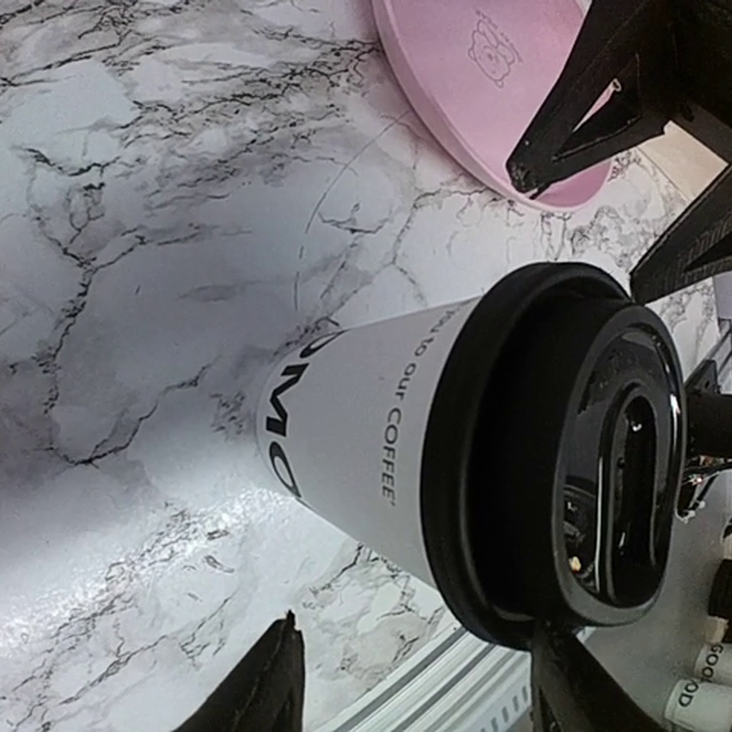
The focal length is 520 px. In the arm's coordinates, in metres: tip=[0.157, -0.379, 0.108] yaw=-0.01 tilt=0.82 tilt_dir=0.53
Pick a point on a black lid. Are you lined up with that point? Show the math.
Black lid: pixel (552, 449)
Spot straight below the gripper: (224, 522)
Error right in the image ≈ 0.014 m
Error up in the image ≈ 0.040 m
Image right, in the arm's axes = (cos(yaw), sin(yaw)) = (cos(-0.01), sin(-0.01)) = (1.000, -0.010)
Image up, in the arm's axes = (-sin(yaw), cos(yaw)) = (0.010, 1.000)
Move = error right × image right + error up × image up = 0.014 × (1.000, -0.010) + 0.040 × (0.010, 1.000) = (0.014, 0.040) m
Goal = tip + move = (0.157, -0.379) + (0.014, 0.040) = (0.171, -0.339) m
Length of the move = √(0.014² + 0.040²) = 0.042 m
Lined up (within 0.02 m)? 0.042 ≥ 0.02, so no
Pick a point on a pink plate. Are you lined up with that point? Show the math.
Pink plate: pixel (479, 64)
Spot straight below the gripper: (224, 522)
Error right in the image ≈ 0.136 m
Error up in the image ≈ 0.213 m
Image right, in the arm's axes = (cos(yaw), sin(yaw)) = (cos(-0.01), sin(-0.01)) = (1.000, -0.010)
Image up, in the arm's axes = (-sin(yaw), cos(yaw)) = (0.010, 1.000)
Move = error right × image right + error up × image up = 0.136 × (1.000, -0.010) + 0.213 × (0.010, 1.000) = (0.138, 0.212) m
Goal = tip + move = (0.157, -0.379) + (0.138, 0.212) = (0.295, -0.167) m
Length of the move = √(0.138² + 0.212²) = 0.253 m
Lined up (within 0.02 m)? 0.253 ≥ 0.02, so no
